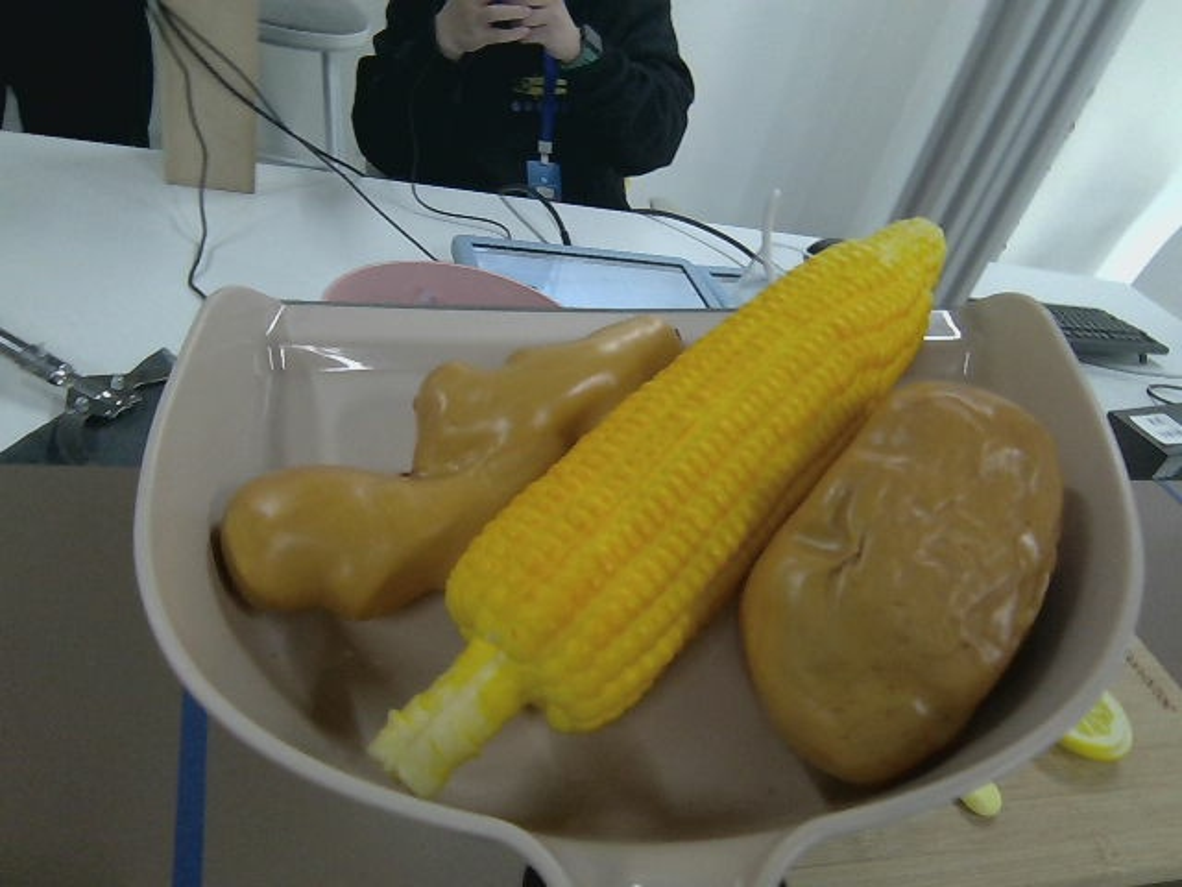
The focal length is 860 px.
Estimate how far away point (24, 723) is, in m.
0.313
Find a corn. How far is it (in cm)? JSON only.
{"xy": [584, 586], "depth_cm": 14.4}
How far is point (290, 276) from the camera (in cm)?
76.0
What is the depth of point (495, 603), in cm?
14.3
